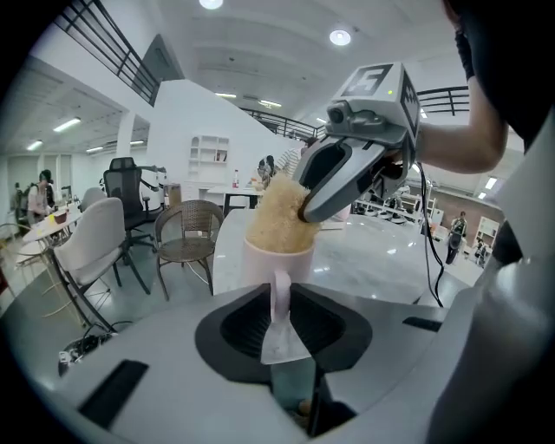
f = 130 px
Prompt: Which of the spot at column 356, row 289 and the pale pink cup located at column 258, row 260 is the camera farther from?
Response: The spot at column 356, row 289 is further.

